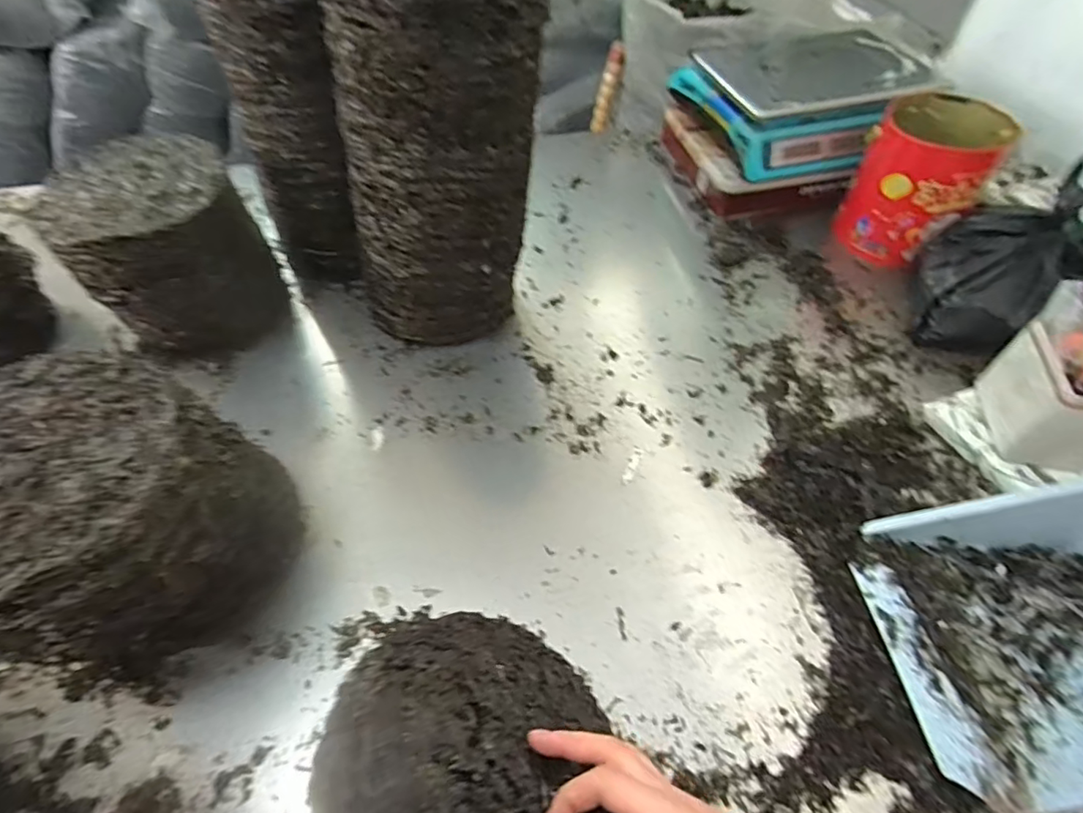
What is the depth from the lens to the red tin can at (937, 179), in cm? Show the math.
Edges: (973, 98), (858, 260)
True size across the line of sight ≈ 29.0 cm
Size in pixels = sqrt((973 - 858)^2 + (260 - 98)^2) = 199 px
Focal length ≈ 560 px
Distance = focal length * true size / size in pixels = 560 * 29.0 / 199 = 81.6 cm
